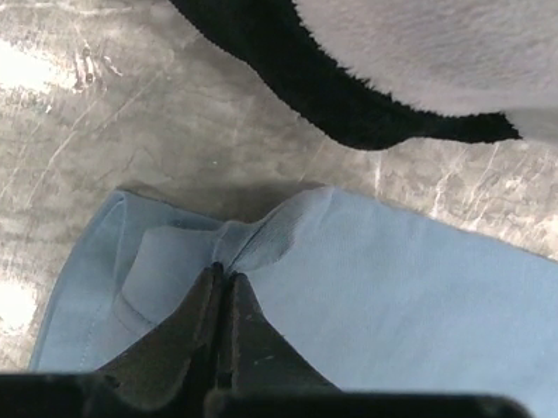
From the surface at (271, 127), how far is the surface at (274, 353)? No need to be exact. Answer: 16 cm.
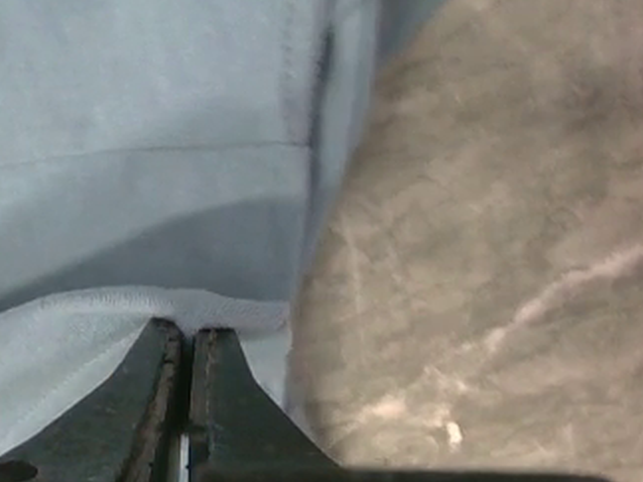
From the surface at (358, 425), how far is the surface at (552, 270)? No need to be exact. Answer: 7 cm.
